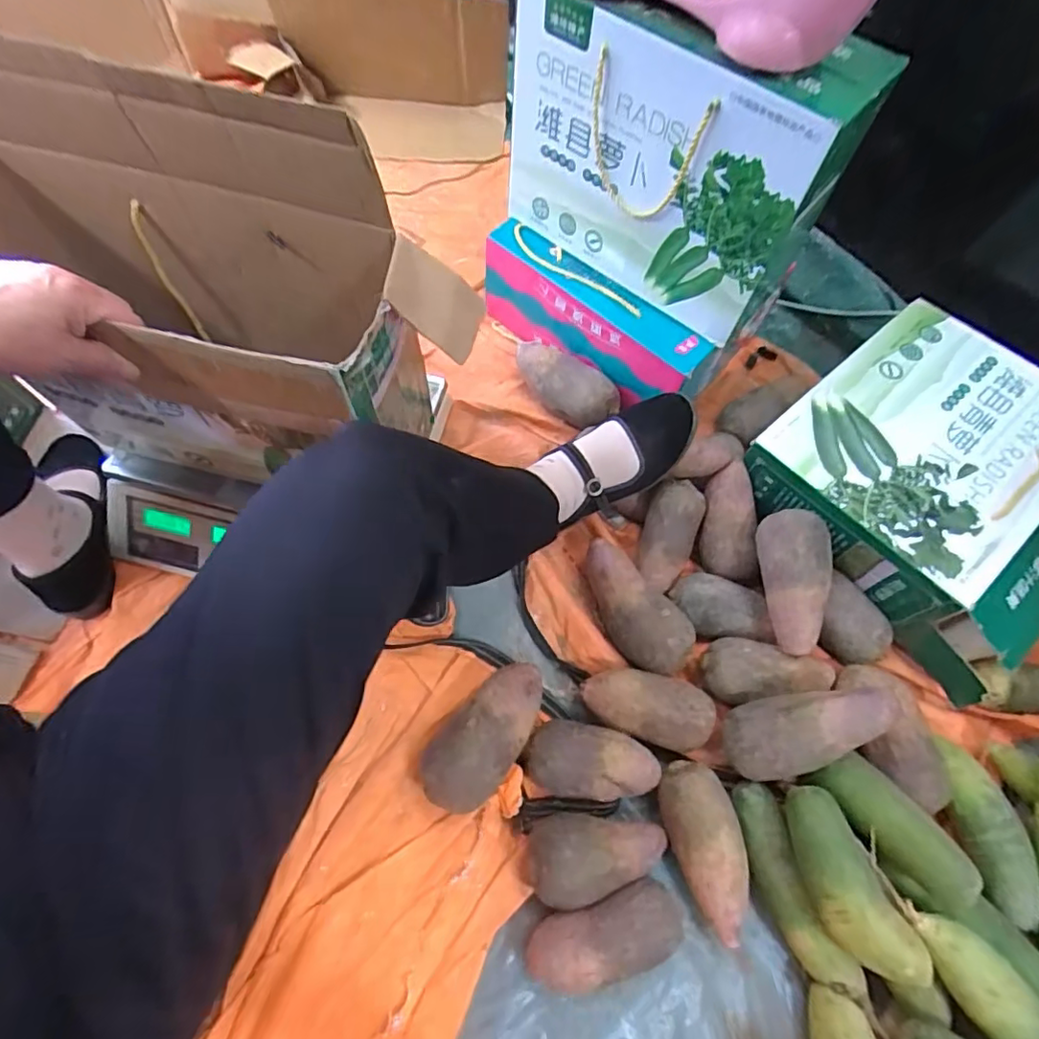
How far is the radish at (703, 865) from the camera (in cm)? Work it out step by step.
Edges: (674, 761), (736, 945)
Physical size ≈ 19.3 cm
Size in the image = √((736 − 674)² + (945 − 761)²) = 194 px
Focal length ≈ 580 px
Distance from the camera = focal length × physical size ÷ size in the image = 580 × 19.3 ÷ 194 = 57.7 cm
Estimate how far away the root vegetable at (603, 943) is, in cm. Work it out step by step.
Edges: (528, 970), (682, 911)
Physical size ≈ 15.4 cm
Size in the image = √((682 − 528)² + (970 − 911)²) = 165 px
Distance from the camera = focal length × physical size ÷ size in the image = 580 × 15.4 ÷ 165 = 54.1 cm
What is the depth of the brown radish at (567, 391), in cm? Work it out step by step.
Edges: (516, 352), (616, 412)
Physical size ≈ 16.1 cm
Size in the image = √((616 − 516)² + (412 − 352)²) = 117 px
Distance from the camera = focal length × physical size ÷ size in the image = 580 × 16.1 ÷ 117 = 79.8 cm
